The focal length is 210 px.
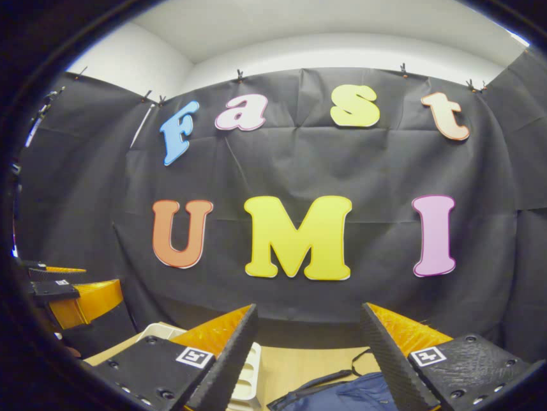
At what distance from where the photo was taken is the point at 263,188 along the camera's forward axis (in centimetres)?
72.5

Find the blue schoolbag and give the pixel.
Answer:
[341, 410]

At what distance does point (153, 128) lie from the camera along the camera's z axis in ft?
3.10

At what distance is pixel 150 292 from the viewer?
77.1cm

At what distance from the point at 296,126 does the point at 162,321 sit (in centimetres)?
112.3

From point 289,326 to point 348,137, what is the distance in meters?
0.79

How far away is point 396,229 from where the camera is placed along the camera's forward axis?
0.58 metres

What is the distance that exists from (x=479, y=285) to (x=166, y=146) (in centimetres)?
149.7

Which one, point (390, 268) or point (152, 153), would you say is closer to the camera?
point (390, 268)

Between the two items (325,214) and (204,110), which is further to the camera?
(204,110)

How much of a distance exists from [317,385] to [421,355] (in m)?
0.68

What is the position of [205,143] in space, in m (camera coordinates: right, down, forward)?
(-0.290, -0.300, 0.821)

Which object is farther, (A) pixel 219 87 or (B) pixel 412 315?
(A) pixel 219 87

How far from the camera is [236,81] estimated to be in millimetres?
873

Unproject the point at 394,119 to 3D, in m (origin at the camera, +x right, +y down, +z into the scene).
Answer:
(0.439, -0.395, 0.654)

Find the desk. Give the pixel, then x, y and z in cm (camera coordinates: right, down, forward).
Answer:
[309,371], at (9.7, 63.0, 49.3)

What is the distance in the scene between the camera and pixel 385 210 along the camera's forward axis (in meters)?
0.61

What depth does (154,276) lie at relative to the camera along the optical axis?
0.77 meters

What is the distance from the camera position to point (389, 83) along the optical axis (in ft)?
2.24
